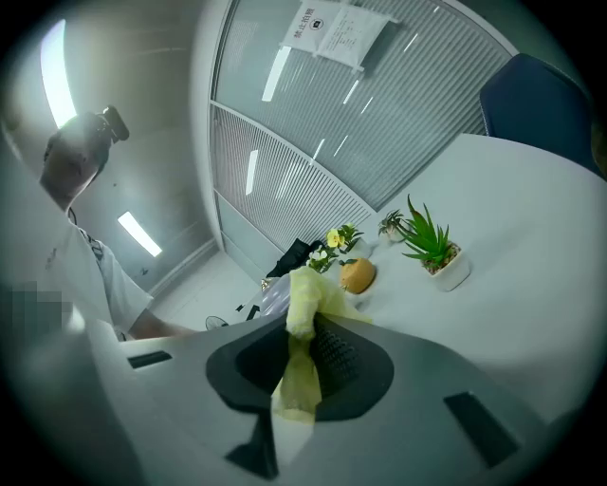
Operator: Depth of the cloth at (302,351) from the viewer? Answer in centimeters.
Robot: 9.5cm.
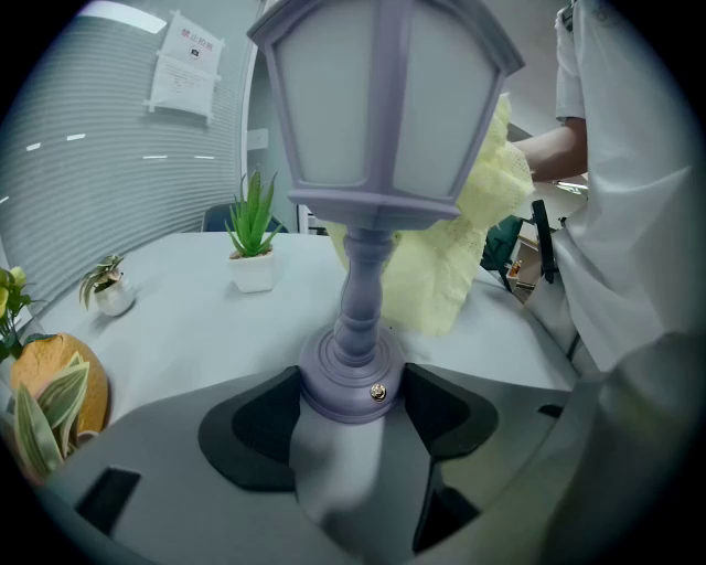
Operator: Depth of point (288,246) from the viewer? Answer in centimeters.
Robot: 32.6cm.
